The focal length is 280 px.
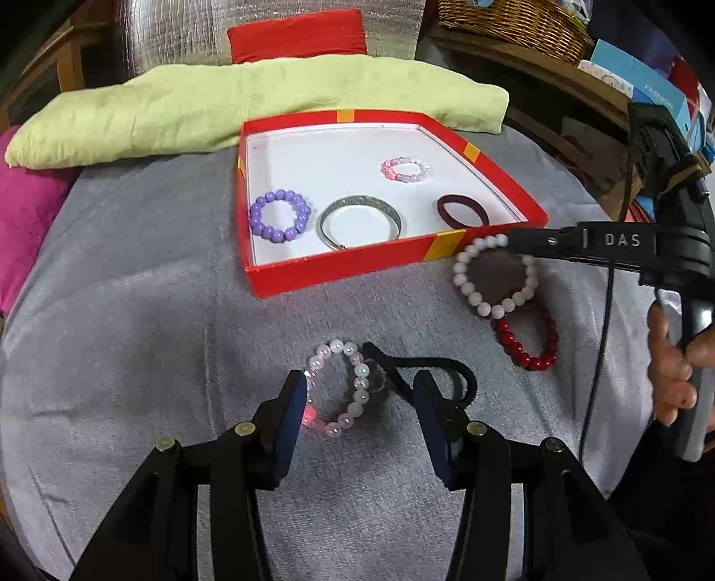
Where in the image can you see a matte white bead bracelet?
(493, 274)

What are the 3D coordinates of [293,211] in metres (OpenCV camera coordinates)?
(-0.053, -0.079, 0.214)

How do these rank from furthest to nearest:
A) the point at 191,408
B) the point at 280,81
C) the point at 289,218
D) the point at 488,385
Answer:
the point at 280,81
the point at 289,218
the point at 488,385
the point at 191,408

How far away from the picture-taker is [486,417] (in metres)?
0.138

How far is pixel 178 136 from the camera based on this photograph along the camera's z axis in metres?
0.244

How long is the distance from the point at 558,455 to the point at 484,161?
0.314 meters

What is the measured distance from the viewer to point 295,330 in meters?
0.161

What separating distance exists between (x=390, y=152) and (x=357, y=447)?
30.2 cm

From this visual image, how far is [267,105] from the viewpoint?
0.912 feet

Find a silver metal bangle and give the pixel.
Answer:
(361, 221)

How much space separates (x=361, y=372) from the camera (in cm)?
14.8

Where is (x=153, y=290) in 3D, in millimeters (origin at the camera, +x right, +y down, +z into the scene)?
(-155, -12, 166)

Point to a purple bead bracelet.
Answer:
(279, 216)

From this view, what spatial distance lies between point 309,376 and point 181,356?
83 mm

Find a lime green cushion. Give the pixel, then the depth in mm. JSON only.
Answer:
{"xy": [223, 112], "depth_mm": 254}

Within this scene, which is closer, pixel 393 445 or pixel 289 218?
pixel 393 445

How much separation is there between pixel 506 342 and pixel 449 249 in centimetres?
8.0

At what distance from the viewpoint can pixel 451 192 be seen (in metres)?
0.248

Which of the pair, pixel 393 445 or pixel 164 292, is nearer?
pixel 393 445

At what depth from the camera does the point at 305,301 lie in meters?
0.173

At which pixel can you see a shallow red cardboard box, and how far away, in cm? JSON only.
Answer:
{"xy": [340, 269], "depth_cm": 17.4}

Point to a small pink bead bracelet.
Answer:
(406, 169)

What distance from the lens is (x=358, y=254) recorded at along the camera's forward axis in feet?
0.552
